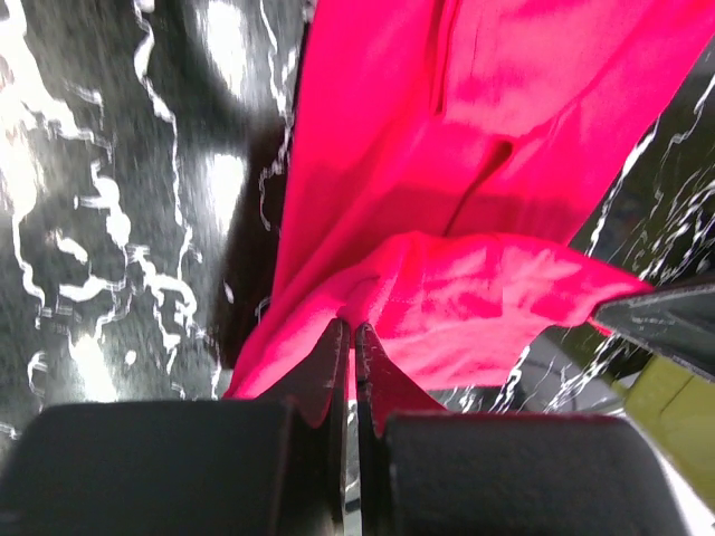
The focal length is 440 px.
Q: Estimate how far from the lens the spot at (207,24) is. Give it in mm.
A: 144 mm.
Q: Depth to the spot at (400,322), please. Give it in mm.
A: 217 mm.
Q: the depth at the spot at (131,92), in mm?
A: 148 mm.
Q: the depth at the spot at (286,268), in mm?
A: 204 mm.
